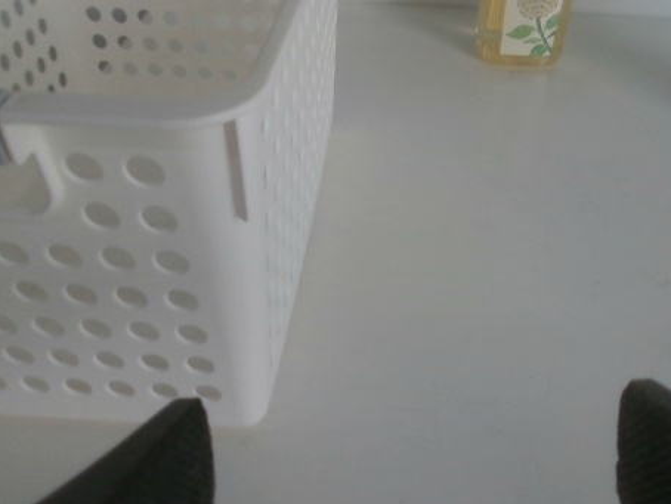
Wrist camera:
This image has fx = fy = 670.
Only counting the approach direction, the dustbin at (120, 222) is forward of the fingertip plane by 8 centimeters.
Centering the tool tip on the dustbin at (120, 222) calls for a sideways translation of 8 centimeters left.
